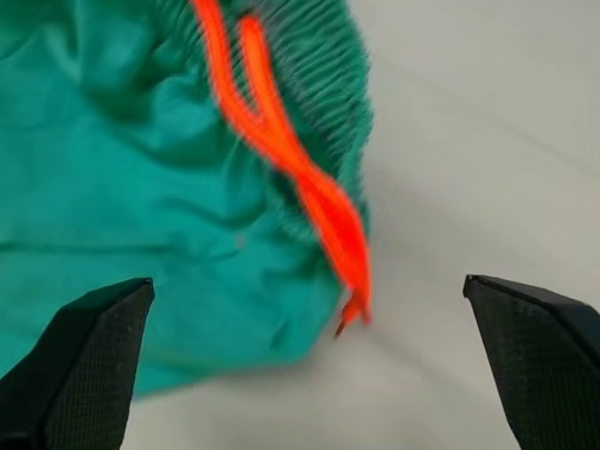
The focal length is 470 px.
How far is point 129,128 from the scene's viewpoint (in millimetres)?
184

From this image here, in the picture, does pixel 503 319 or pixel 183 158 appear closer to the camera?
pixel 503 319

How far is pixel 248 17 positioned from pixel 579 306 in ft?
0.33

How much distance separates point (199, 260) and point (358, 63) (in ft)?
0.28

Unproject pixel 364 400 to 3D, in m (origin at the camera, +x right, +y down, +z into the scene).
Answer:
(0.021, 0.057, 0.151)

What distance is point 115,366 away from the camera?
7.5 centimetres

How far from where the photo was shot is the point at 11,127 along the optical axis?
189mm

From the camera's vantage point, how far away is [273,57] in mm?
128

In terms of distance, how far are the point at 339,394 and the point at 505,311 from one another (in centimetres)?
7.9

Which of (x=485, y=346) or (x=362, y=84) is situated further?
(x=362, y=84)

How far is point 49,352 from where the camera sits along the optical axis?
0.211ft

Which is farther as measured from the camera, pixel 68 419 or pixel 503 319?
pixel 503 319

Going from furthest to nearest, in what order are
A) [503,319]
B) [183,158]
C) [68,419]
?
[183,158] → [503,319] → [68,419]

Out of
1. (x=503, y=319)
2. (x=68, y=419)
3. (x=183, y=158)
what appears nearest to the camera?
(x=68, y=419)

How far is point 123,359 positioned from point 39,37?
0.579 feet

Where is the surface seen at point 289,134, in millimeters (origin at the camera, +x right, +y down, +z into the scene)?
(-3, -24, 128)

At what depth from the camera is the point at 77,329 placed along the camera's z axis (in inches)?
2.69

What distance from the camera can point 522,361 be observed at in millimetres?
82

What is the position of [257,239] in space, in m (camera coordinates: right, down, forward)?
(-0.015, 0.005, 0.164)

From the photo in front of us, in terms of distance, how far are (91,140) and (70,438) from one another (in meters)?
0.15

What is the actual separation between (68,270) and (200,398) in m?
0.07

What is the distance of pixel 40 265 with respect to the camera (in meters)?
0.17

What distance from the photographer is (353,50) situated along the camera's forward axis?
0.422 feet
